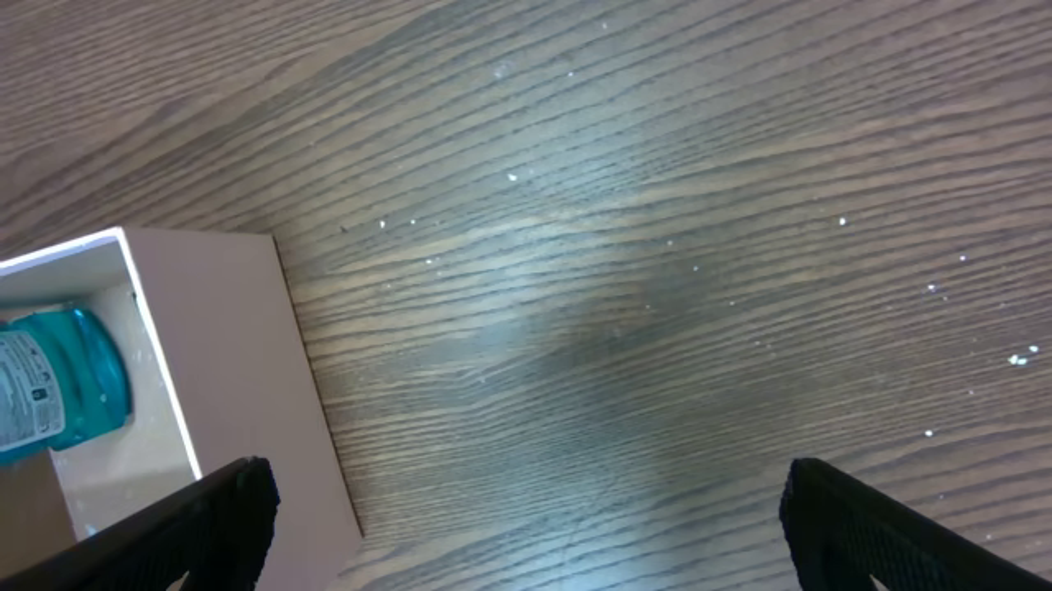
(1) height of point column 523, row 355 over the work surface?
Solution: 0.000 metres
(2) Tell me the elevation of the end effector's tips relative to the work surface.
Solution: 0.195 metres
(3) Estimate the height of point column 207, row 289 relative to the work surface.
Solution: 0.068 metres
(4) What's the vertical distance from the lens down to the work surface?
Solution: 0.286 metres
